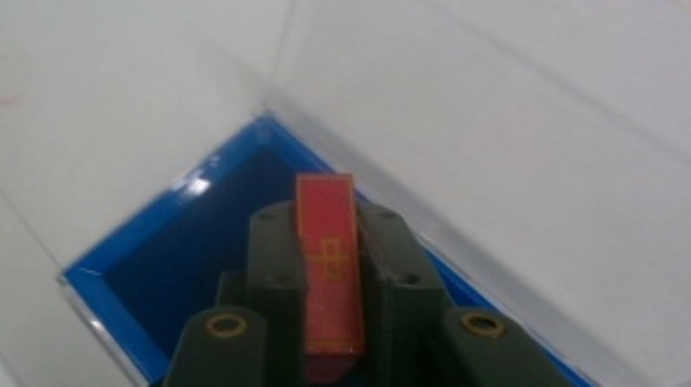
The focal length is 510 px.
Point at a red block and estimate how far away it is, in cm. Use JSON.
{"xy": [323, 196], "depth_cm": 9.8}
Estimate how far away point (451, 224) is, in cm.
16.9
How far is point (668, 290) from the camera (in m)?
0.157
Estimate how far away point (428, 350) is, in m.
0.074
